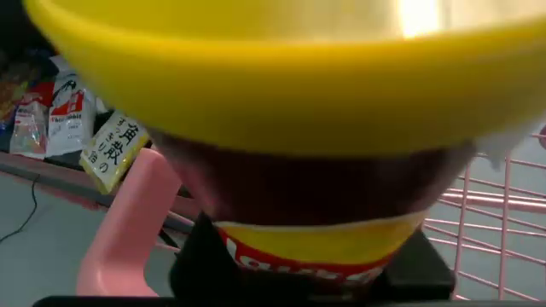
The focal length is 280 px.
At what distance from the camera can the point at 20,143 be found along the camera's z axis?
0.606m

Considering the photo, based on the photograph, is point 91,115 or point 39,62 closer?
point 91,115

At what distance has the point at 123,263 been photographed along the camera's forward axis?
0.436ft

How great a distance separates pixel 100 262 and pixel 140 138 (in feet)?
1.172

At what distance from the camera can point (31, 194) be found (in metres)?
1.316

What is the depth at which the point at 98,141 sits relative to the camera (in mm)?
485

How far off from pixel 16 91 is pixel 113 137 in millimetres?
417

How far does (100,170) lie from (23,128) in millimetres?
311

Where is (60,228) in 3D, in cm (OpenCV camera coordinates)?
(-88.8, 31.8, 118.2)

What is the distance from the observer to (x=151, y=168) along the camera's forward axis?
5.70 inches

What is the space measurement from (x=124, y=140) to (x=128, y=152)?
29 mm

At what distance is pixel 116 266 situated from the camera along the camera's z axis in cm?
13.0

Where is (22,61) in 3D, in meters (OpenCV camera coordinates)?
(-0.639, -0.237, 0.721)

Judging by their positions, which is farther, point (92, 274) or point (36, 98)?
point (36, 98)

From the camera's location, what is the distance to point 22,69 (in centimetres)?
70.6

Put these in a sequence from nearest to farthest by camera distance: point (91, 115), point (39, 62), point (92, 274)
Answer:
point (92, 274) < point (91, 115) < point (39, 62)

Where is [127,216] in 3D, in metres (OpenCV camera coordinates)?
(-0.069, 0.030, 0.135)

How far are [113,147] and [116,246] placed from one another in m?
0.385

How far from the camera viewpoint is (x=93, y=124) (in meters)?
0.537

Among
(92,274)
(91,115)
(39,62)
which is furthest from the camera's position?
(39,62)

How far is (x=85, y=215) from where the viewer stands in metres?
1.158

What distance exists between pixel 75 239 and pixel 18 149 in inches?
27.00
